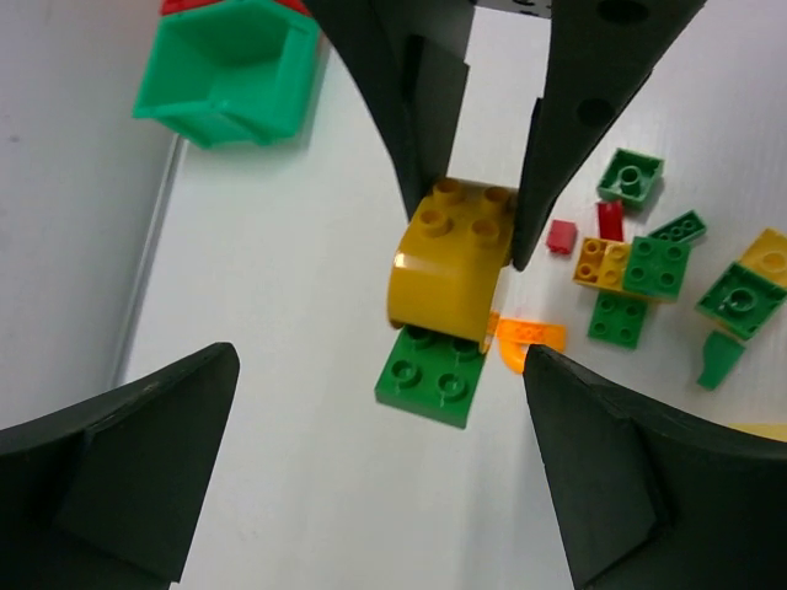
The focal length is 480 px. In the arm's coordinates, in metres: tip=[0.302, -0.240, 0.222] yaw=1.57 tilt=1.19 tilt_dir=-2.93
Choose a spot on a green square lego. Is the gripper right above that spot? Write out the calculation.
Green square lego: at (431, 375)
Spot straight below the gripper: (397, 359)
Offset right in the image ≈ 0.010 m
Offset up in the image ≈ -0.005 m
Image right, in the arm's axes = (cos(yaw), sin(yaw)) = (cos(1.57), sin(1.57)) = (0.001, 1.000)
Image up, in the arm's axes = (-sin(yaw), cos(yaw)) = (-1.000, 0.001)
Move = offset right · image right + offset up · image up = 0.010 · (0.001, 1.000) + (-0.005) · (-1.000, 0.001) = (0.005, 0.010) m
New position = tip + move = (0.302, -0.240) + (0.005, 0.010) = (0.307, -0.230) m
Length of the move = √(0.005² + 0.010²) = 0.011 m
Lined up (within 0.02 m)? 0.011 < 0.02, so yes
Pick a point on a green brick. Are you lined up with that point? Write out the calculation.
Green brick: at (654, 275)
Spot straight below the gripper: (397, 359)
Offset right in the image ≈ 0.082 m
Offset up in the image ≈ 0.062 m
Image right, in the arm's axes = (cos(yaw), sin(yaw)) = (cos(1.57), sin(1.57)) = (0.001, 1.000)
Image up, in the arm's axes = (-sin(yaw), cos(yaw)) = (-1.000, 0.001)
Move = offset right · image right + offset up · image up = 0.082 · (0.001, 1.000) + 0.062 · (-1.000, 0.001) = (-0.062, 0.082) m
New position = tip + move = (0.302, -0.240) + (-0.062, 0.082) = (0.240, -0.158) m
Length of the move = √((-0.062)² + 0.082²) = 0.103 m
Lined up (within 0.02 m)? 0.103 ≥ 0.02, so no
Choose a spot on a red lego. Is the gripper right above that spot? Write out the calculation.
Red lego: at (561, 239)
Spot straight below the gripper: (397, 359)
Offset right in the image ≈ 0.028 m
Offset up in the image ≈ 0.106 m
Image right, in the arm's axes = (cos(yaw), sin(yaw)) = (cos(1.57), sin(1.57)) = (0.001, 1.000)
Image up, in the arm's axes = (-sin(yaw), cos(yaw)) = (-1.000, 0.001)
Move = offset right · image right + offset up · image up = 0.028 · (0.001, 1.000) + 0.106 · (-1.000, 0.001) = (-0.106, 0.028) m
New position = tip + move = (0.302, -0.240) + (-0.106, 0.028) = (0.196, -0.212) m
Length of the move = √((-0.106)² + 0.028²) = 0.110 m
Lined up (within 0.02 m)? 0.110 ≥ 0.02, so no
